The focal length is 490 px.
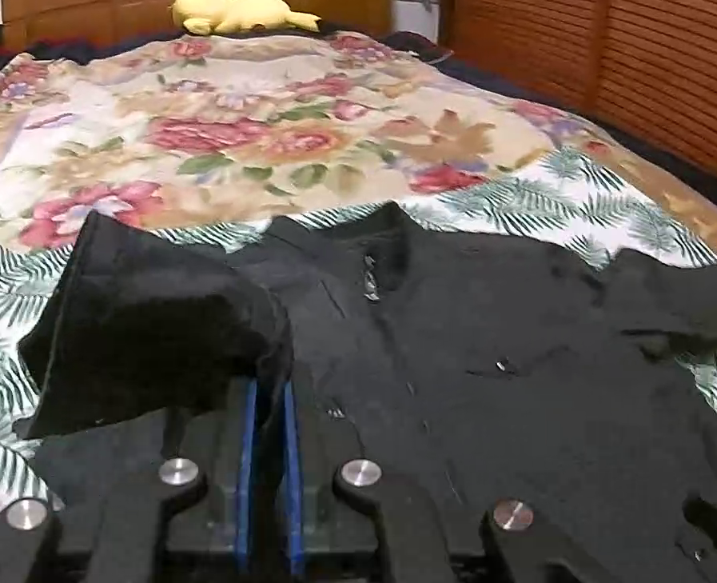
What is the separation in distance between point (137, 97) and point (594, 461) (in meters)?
1.19

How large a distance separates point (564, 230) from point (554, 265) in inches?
4.70

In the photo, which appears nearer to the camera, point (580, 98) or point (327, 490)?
point (327, 490)

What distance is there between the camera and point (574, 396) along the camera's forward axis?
1.297 feet

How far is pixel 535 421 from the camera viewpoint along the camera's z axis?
1.234 ft

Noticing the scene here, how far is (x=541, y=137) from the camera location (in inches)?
32.25

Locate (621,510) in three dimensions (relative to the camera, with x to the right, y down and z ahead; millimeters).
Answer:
(199, 161, 300)

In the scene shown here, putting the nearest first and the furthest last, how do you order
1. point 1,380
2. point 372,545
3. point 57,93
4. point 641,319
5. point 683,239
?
point 372,545 < point 1,380 < point 641,319 < point 683,239 < point 57,93

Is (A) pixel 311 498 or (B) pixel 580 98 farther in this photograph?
(B) pixel 580 98

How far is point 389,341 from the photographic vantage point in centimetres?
44.4

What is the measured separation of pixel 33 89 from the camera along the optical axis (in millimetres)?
1066

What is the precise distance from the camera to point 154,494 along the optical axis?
68 mm

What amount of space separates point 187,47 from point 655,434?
1.49 m

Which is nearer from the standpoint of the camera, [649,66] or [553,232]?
[553,232]

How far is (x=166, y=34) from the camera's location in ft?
4.37

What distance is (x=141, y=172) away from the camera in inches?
28.30

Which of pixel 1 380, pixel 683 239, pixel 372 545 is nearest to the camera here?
pixel 372 545

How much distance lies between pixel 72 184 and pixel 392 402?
62.2 cm

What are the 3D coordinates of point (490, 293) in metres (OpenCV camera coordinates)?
(0.137, 0.004, 0.498)

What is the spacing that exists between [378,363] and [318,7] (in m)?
1.65

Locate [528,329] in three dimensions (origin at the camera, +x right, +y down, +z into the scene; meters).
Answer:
(0.167, 0.039, 0.460)

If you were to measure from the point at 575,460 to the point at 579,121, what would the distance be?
751 mm

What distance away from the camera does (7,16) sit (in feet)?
3.94
